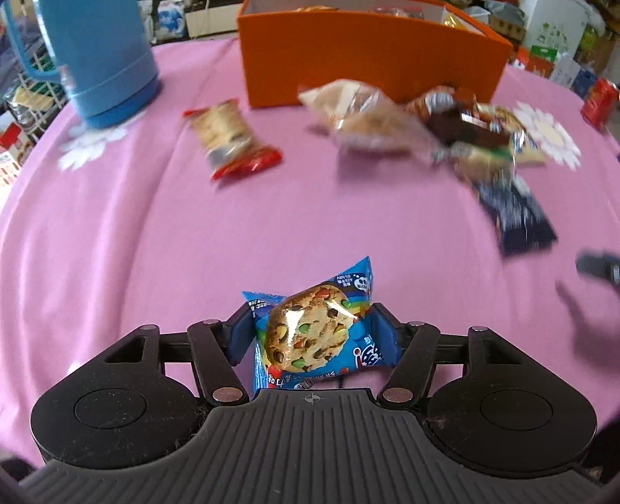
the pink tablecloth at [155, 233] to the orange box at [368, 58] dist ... 236 millimetres.
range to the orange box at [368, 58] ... 225 millimetres.
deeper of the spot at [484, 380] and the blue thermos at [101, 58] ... The blue thermos at [101, 58].
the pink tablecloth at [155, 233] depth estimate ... 192 millimetres.
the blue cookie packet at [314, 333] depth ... 125 millimetres.
